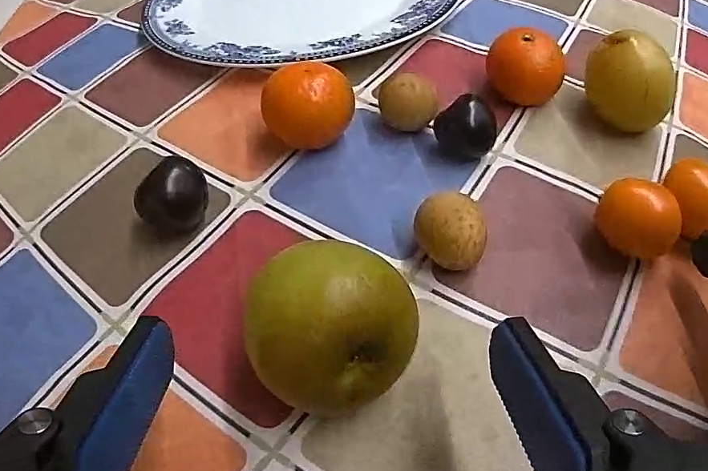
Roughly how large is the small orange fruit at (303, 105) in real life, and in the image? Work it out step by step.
True span: about 3.9 cm
Opposite edges: (260, 105), (354, 105)
Span in the image = 354 - 260 = 94 px
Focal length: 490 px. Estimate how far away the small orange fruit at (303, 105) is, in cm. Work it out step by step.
Depth = focal length * true span / span in the image = 490 * 3.9 / 94 = 20.3 cm
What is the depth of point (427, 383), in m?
0.15
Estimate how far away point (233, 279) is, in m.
0.18
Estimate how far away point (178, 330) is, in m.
0.16
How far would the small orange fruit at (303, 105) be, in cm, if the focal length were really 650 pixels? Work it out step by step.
Depth = focal length * true span / span in the image = 650 * 3.9 / 94 = 27.0 cm
